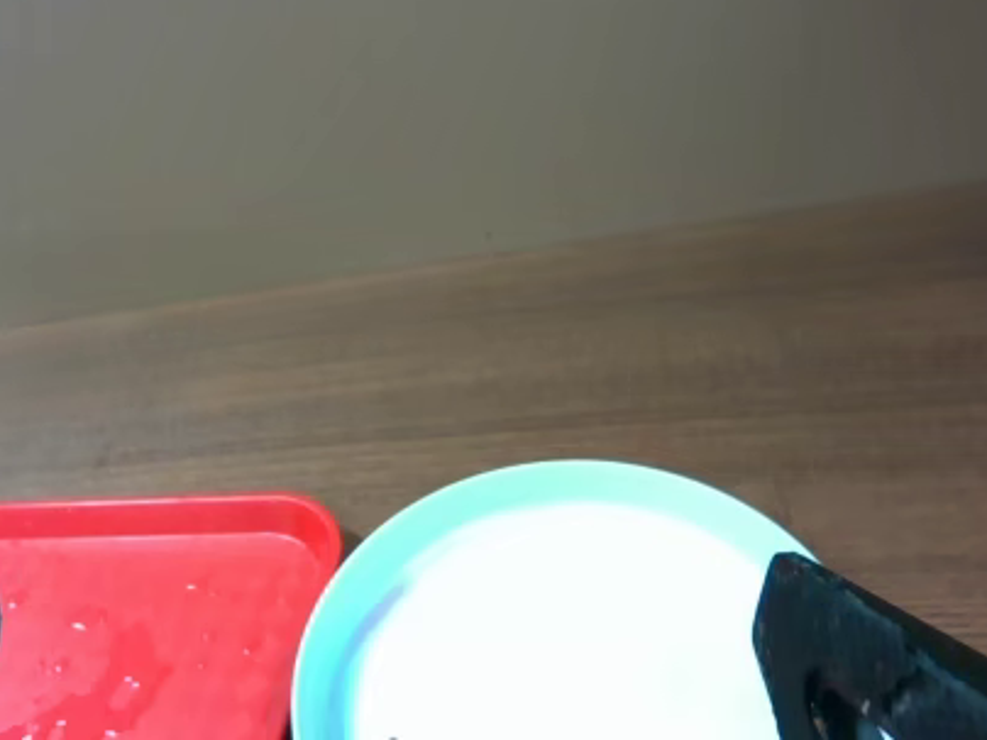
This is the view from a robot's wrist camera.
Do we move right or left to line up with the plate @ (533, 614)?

Right

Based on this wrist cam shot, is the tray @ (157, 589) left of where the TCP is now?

Yes

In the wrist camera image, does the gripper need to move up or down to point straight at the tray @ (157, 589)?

Down

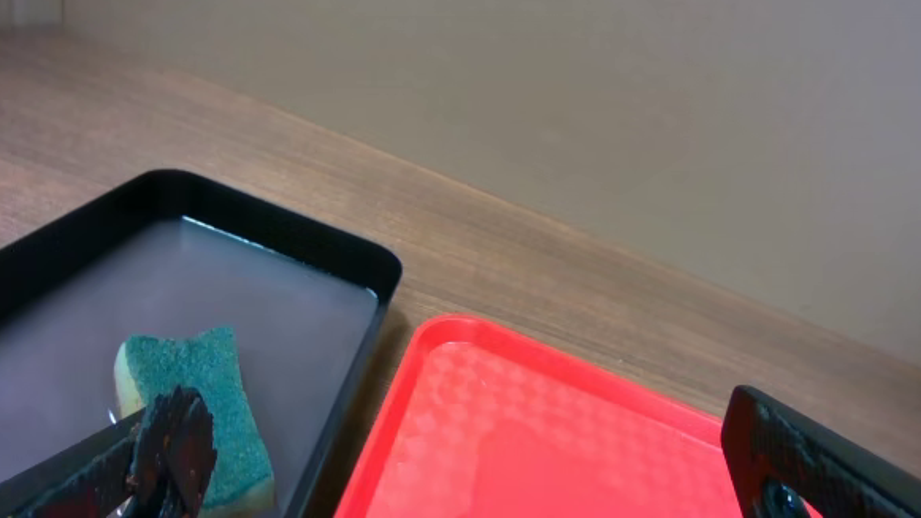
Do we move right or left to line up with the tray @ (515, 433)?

Right

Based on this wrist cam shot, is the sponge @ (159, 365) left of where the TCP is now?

Yes

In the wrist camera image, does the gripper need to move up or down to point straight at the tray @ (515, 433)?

Down

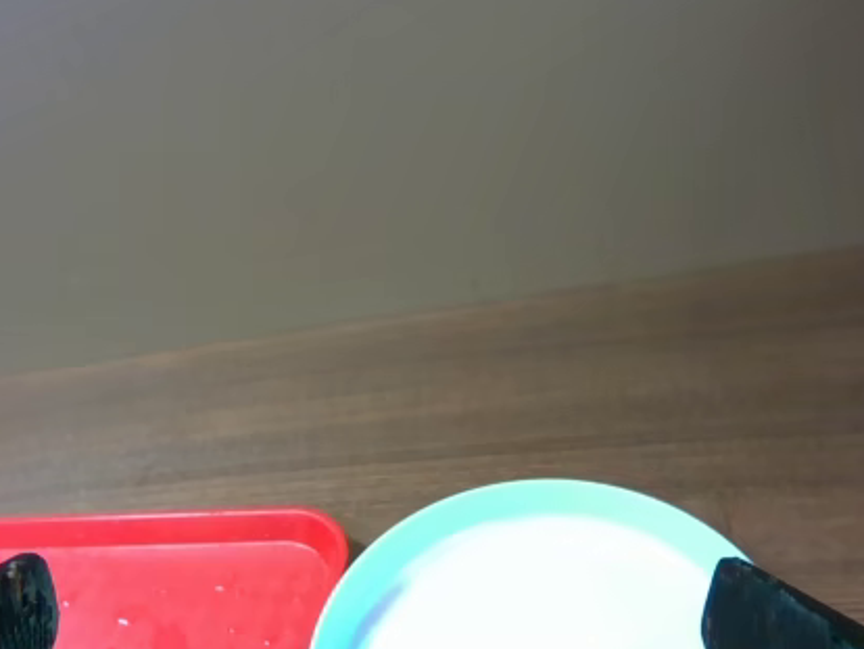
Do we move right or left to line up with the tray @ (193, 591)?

Left

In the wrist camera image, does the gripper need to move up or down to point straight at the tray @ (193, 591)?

Down

